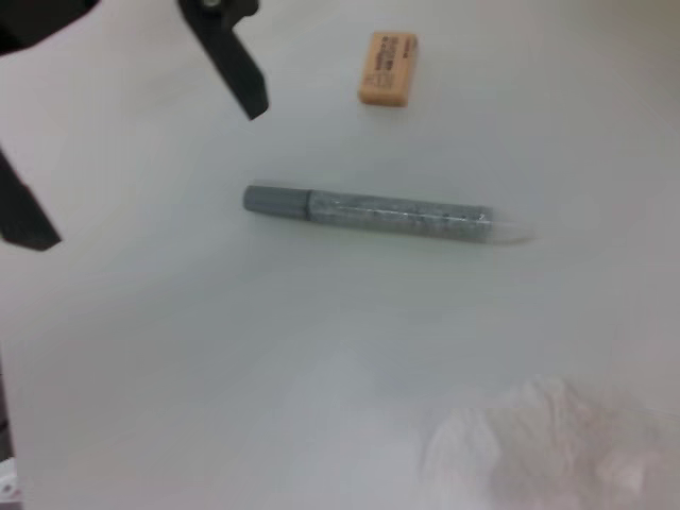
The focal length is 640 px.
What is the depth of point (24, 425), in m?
0.301
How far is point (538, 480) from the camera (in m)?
0.242
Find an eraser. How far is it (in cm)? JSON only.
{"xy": [390, 61], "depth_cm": 29.7}
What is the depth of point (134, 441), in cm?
28.6
